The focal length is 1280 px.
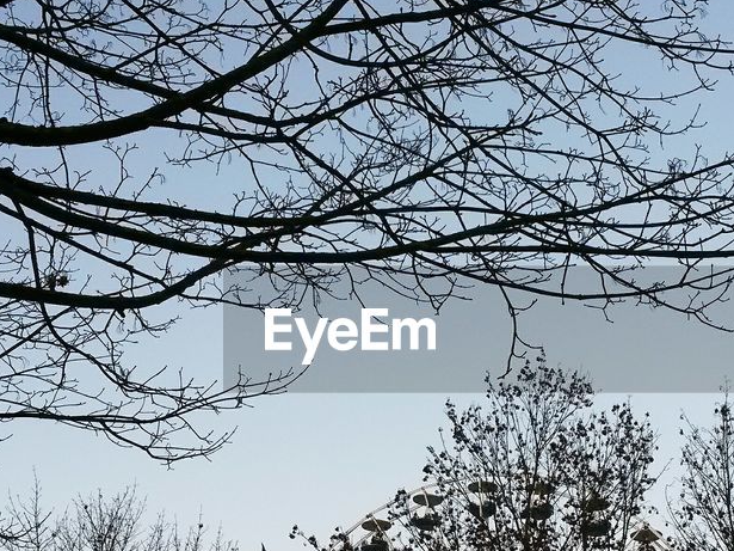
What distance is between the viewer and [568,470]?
1855 centimetres

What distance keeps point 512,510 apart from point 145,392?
13701 millimetres

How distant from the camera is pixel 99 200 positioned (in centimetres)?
470

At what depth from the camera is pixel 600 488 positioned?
1839 centimetres

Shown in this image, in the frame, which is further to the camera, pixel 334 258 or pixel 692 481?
pixel 692 481

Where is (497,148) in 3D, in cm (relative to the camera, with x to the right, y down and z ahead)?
(48, -47, 474)

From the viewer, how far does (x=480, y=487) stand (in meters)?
18.6

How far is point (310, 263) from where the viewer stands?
4.32m

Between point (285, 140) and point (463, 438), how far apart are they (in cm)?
1466

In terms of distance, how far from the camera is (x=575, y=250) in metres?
4.38

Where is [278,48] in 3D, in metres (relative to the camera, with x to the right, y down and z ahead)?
(-0.29, -0.75, 4.28)

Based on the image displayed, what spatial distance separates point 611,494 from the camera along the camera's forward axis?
60.4 feet

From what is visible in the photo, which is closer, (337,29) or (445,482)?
(337,29)

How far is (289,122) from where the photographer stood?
4752 mm

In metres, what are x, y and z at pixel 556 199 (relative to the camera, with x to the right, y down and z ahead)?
(0.68, -0.27, 4.54)

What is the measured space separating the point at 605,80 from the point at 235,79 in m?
1.55

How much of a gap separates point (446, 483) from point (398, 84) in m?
14.6

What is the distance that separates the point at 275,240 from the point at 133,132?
23.5 inches

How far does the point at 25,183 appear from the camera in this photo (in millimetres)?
4632

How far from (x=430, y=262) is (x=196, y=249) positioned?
828mm

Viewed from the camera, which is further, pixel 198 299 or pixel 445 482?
pixel 445 482
